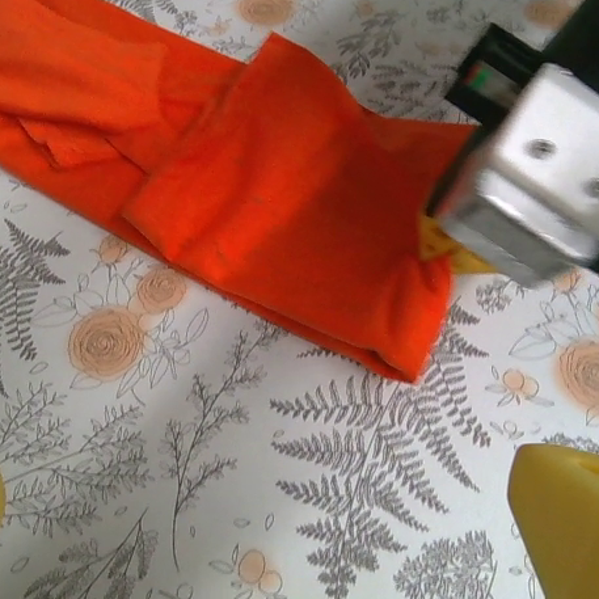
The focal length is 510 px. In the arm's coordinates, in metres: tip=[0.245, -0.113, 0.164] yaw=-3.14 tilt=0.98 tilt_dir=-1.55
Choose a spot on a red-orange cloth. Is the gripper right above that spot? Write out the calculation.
Red-orange cloth: pixel (248, 173)
Spot straight below the gripper: (265, 534)
Gap right in the image ≈ -0.005 m
Gap up in the image ≈ 0.186 m
Image right, in the arm's axes = (cos(yaw), sin(yaw)) = (cos(-3.14), sin(-3.14)) = (-1.000, -0.002)
Image up, in the arm's axes = (-sin(yaw), cos(yaw)) = (0.002, -1.000)
Move = gap right × image right + gap up × image up = -0.005 × (-1.000, -0.002) + 0.186 × (0.002, -1.000) = (0.005, -0.186) m
Goal = tip + move = (0.245, -0.113) + (0.005, -0.186) = (0.250, -0.299) m
Distance to move = √(0.005² + (-0.186)²) = 0.186 m
Lined up (within 0.02 m)? 0.186 ≥ 0.02, so no
